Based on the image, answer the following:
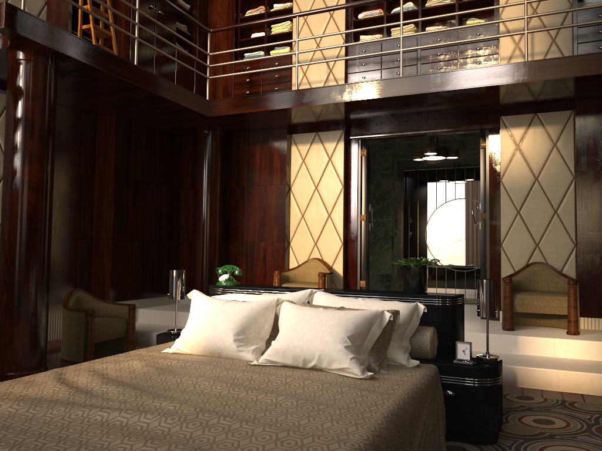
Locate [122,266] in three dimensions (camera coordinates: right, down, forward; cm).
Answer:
(-176, 41, 515)

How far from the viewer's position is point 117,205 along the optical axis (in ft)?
16.7

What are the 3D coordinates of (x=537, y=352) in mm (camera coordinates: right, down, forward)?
(1748, 940, 3851)

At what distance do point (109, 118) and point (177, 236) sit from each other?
1.53 m

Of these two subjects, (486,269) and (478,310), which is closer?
(478,310)

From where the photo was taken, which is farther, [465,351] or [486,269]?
[486,269]

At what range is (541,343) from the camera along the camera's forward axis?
3846mm

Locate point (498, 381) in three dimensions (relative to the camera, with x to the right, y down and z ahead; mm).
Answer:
(912, 725, 2411)

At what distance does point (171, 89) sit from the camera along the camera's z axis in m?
4.61

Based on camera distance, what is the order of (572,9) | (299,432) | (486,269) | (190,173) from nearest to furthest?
(299,432)
(572,9)
(486,269)
(190,173)

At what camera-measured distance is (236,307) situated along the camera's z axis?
2.43m

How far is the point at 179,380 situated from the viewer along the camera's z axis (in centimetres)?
197

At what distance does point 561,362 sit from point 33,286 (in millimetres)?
3616

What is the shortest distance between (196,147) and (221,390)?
4.04m

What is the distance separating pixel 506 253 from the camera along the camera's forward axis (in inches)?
184

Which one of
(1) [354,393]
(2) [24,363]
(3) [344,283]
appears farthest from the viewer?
(3) [344,283]

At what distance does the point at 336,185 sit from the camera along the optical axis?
17.5ft

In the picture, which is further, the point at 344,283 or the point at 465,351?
the point at 344,283

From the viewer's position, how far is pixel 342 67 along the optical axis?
5396 millimetres

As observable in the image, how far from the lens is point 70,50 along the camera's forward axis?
3.59 m

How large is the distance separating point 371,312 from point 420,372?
32 cm

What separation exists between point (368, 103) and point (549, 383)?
2.63 meters

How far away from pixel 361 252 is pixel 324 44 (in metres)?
2.21
